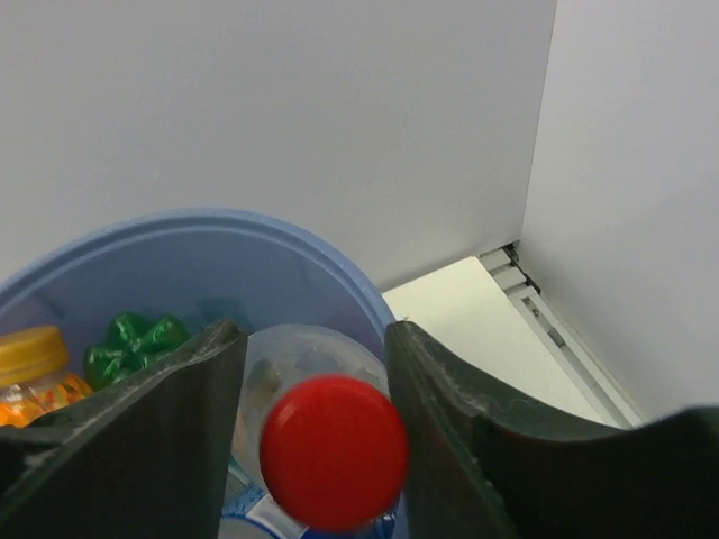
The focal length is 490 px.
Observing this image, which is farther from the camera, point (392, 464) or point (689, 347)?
point (689, 347)

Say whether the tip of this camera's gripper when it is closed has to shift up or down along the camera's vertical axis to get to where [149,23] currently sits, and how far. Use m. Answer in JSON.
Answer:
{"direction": "up", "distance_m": 0.160}

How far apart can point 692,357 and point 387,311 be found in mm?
305

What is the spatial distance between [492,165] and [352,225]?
0.474 feet

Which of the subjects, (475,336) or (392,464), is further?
(475,336)

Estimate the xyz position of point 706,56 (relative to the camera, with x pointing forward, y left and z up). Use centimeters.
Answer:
(28.6, -19.4, 12.0)

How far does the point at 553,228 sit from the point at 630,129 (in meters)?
0.152

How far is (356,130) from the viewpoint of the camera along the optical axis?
0.380m

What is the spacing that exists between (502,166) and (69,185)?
371 mm

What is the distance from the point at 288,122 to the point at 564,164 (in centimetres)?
25.0

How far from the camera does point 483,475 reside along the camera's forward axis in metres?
0.064

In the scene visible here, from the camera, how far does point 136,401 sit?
0.259ft

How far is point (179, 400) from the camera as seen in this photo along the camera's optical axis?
0.271 feet

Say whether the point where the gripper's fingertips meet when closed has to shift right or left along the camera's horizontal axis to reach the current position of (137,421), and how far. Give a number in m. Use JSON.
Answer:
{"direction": "left", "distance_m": 0.019}

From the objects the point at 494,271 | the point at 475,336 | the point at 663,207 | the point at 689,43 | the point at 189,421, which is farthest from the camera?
the point at 494,271

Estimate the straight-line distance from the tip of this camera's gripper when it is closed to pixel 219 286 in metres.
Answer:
0.147

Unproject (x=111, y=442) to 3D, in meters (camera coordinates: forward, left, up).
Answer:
(0.054, 0.029, -0.020)

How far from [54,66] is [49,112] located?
0.030 metres

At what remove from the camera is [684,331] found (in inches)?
15.07

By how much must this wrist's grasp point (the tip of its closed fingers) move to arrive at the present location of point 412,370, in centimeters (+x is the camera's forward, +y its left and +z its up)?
(-4.2, -2.6, -0.4)

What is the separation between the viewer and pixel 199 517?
95 millimetres

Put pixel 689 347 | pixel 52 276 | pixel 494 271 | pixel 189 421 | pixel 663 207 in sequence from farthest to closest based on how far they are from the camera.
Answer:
pixel 494 271 → pixel 689 347 → pixel 663 207 → pixel 52 276 → pixel 189 421

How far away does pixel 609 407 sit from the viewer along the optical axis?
17.52 inches

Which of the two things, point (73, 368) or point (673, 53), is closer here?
point (73, 368)

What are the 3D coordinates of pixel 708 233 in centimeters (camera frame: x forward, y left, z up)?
(33.0, -22.5, 2.4)

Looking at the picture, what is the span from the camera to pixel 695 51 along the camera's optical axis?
11.40 inches

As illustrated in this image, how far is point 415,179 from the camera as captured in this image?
442 millimetres
